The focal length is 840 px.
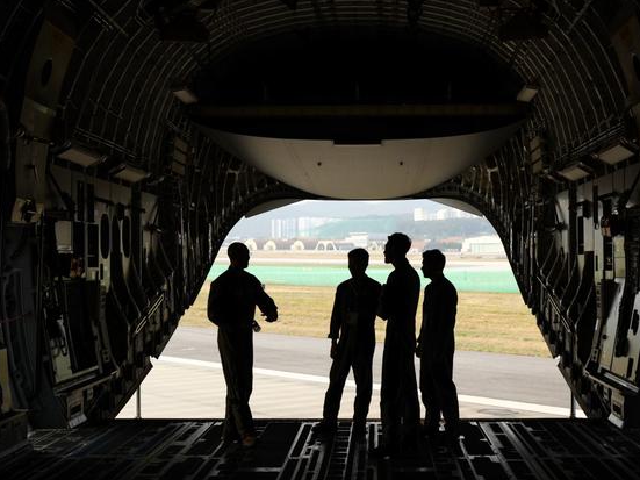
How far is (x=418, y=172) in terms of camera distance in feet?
49.7

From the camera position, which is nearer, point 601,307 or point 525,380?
point 601,307

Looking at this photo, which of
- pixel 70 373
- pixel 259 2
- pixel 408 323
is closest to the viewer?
pixel 408 323

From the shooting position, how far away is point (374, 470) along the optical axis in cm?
735

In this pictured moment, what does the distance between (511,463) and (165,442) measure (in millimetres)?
3493

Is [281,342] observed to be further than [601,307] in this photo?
Yes

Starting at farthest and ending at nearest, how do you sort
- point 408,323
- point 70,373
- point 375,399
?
point 375,399 > point 70,373 > point 408,323

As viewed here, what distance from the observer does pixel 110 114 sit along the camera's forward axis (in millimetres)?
11320

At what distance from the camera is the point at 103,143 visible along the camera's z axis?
11.0m

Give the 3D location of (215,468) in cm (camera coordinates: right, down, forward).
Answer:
(-93, 203, 747)

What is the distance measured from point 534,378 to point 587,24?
2025 cm

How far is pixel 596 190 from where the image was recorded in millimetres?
10929

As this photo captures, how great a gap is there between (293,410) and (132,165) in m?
10.9

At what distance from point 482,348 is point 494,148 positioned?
1006 inches

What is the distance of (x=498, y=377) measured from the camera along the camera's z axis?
28.4m

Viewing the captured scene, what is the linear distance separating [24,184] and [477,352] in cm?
3066

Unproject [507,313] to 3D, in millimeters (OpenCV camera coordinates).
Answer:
(11429, 4474, 50847)

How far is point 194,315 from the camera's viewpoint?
61.9 m

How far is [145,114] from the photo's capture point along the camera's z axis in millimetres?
12542

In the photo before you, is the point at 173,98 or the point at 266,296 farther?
the point at 173,98

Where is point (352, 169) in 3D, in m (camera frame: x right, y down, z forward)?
(0.57, -1.24, 14.67)

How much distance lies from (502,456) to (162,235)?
27.1ft

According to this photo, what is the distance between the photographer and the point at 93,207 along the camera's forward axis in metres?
10.9
